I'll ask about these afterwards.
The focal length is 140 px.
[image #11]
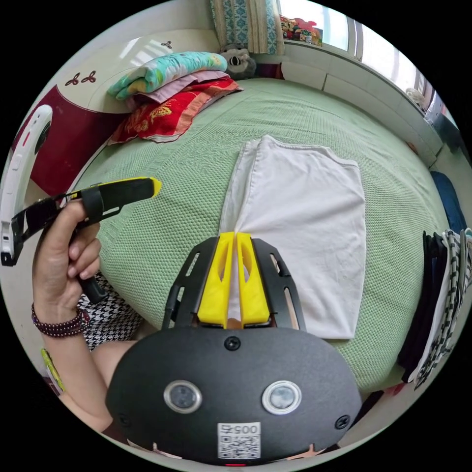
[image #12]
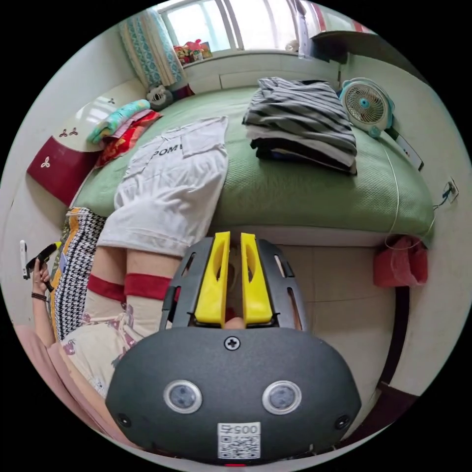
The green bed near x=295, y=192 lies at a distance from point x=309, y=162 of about 9 cm.
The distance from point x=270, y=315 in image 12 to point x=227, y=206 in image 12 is 33 cm.
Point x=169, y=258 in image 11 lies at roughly 23 cm from the camera.
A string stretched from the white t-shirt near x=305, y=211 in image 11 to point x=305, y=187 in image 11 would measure 6 cm.
